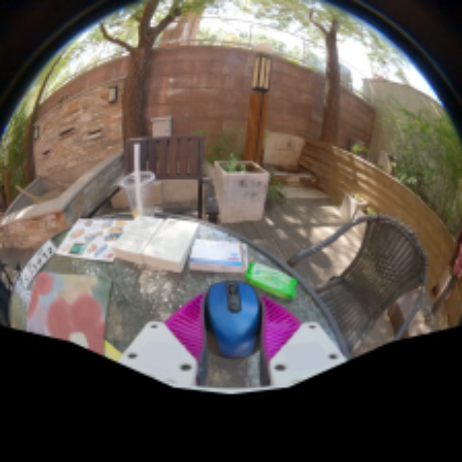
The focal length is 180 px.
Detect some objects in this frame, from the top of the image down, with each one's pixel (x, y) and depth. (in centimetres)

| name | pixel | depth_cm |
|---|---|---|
| wooden lamp post | [260, 81] | 142.4 |
| brown wooden chair | [168, 157] | 93.0 |
| clear plastic cup | [147, 178] | 39.2 |
| white square planter | [242, 196] | 161.0 |
| white square planter | [349, 207] | 203.0 |
| sticker sheet | [89, 238] | 34.2 |
| open book | [159, 244] | 32.0 |
| green tissue packet | [269, 279] | 29.0 |

